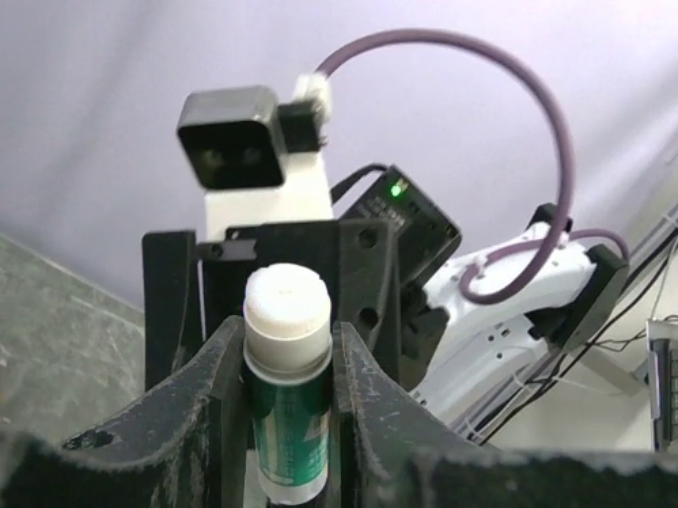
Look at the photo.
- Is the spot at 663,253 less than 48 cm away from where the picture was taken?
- no
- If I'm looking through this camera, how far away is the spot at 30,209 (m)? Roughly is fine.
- 0.79 m
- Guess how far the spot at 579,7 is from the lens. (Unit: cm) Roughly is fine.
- 72 cm
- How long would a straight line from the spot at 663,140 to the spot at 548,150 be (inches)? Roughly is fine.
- 6 in
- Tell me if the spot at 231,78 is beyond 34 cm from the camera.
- yes
